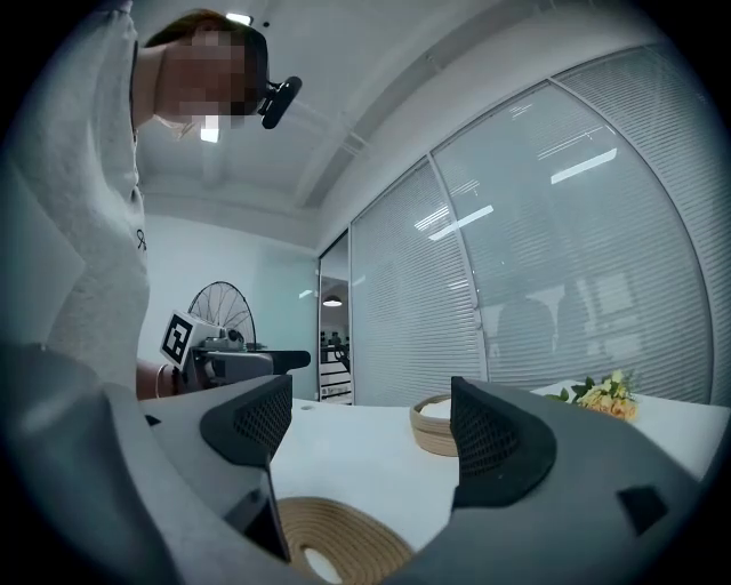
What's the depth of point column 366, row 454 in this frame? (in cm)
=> 28.4
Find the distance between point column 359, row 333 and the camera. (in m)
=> 1.467
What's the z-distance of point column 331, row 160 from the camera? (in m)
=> 2.050
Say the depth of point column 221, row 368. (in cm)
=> 13.4
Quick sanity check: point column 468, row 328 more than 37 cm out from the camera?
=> Yep.
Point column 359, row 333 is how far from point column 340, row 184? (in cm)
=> 206.0
